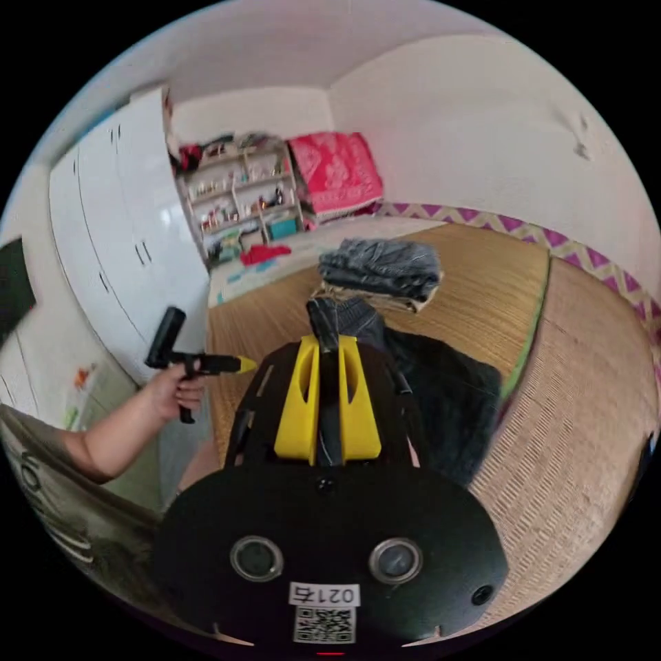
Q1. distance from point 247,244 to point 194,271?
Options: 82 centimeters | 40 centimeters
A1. 82 centimeters

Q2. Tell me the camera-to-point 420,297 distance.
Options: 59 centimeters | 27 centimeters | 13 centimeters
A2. 59 centimeters

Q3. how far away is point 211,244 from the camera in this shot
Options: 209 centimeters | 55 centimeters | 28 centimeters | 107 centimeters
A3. 209 centimeters

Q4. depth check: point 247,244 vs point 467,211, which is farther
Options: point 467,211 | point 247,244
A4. point 247,244

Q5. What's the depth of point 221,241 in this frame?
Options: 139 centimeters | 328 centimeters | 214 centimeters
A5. 214 centimeters

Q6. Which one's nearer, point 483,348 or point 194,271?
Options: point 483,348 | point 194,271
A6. point 483,348

